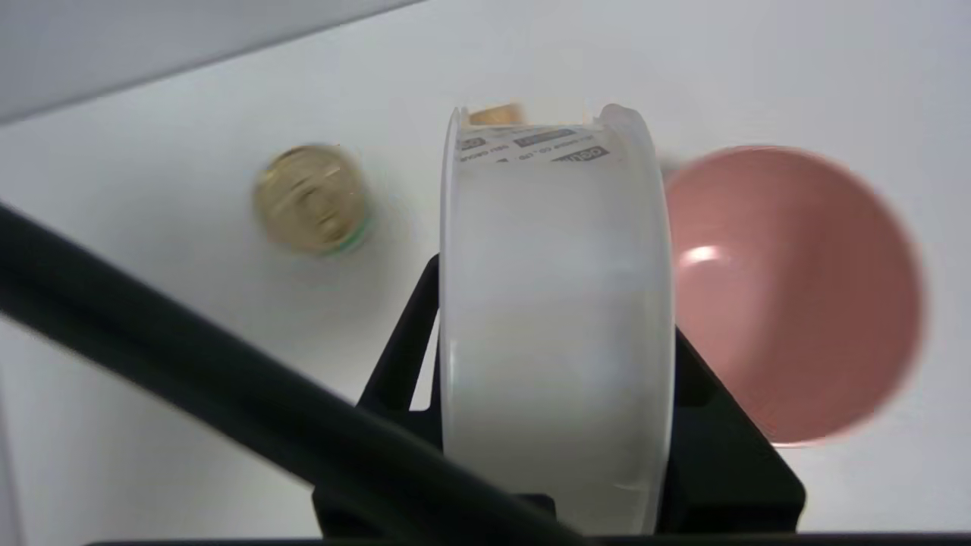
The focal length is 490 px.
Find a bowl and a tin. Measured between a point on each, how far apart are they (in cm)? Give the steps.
Bowl: at (796, 296), depth ≈ 29.1 cm
Tin: at (313, 198), depth ≈ 29.5 cm
Gap across the image ≈ 29.6 cm
Depth gap = 29.5 - 29.1 = 0.4 cm
Straight-line distance = √(gap across the image² + depth gap²) = √(29.6² + 0.4²) = 29.6 cm
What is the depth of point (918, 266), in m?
0.24
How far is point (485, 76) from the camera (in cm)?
34.0
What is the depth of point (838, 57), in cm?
33.1
